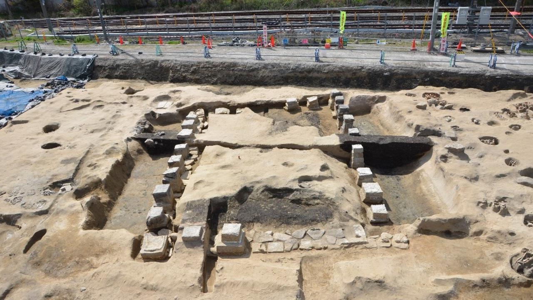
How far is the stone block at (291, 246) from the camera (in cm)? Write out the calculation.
Endpoints: (284, 245), (298, 245)
True size ≈ 26.5 cm
Size in the image = 298 − 284 = 14 px
Focal length ≈ 360 px
Distance = focal length × true size / size in the image = 360 × 26.5 / 14 = 681.4 cm
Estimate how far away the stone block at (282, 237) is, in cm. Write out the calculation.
Endpoints: (272, 236), (291, 237)
True size ≈ 36.0 cm
Size in the image = √((291 − 272)² + (237 − 236)²) = 19 px
Distance = focal length × true size / size in the image = 360 × 36.0 / 19 = 682.1 cm
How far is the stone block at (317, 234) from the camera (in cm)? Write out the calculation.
Endpoints: (306, 233), (324, 233)
True size ≈ 34.8 cm
Size in the image = 324 − 306 = 18 px
Distance = focal length × true size / size in the image = 360 × 34.8 / 18 = 696.0 cm
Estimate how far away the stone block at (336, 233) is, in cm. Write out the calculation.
Endpoints: (325, 233), (343, 232)
True size ≈ 34.6 cm
Size in the image = √((343 − 325)² + (233 − 232)²) = 18 px
Distance = focal length × true size / size in the image = 360 × 34.6 / 18 = 692.0 cm
